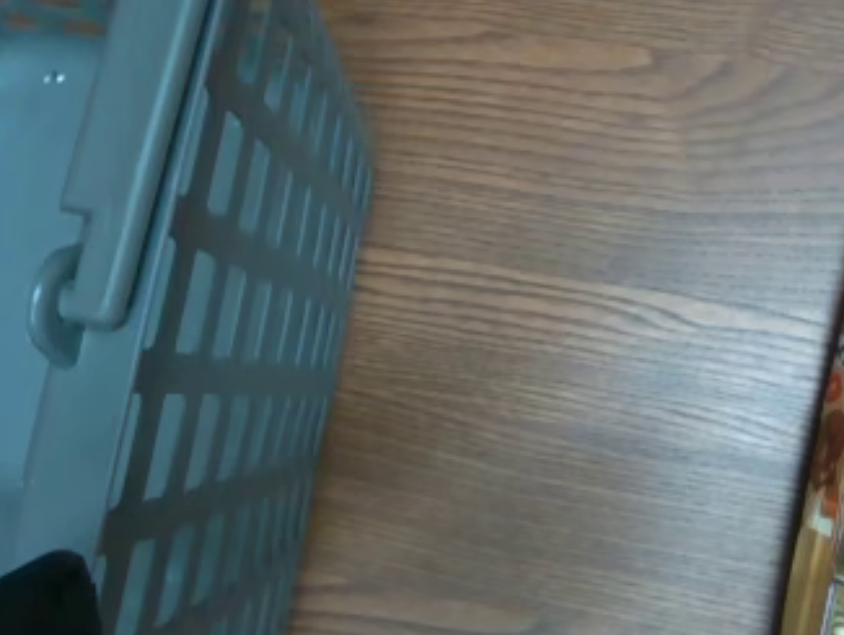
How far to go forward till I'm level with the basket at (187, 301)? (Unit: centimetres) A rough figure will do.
Approx. 11 cm.
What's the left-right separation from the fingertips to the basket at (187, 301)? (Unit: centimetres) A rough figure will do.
Left by 8 cm.
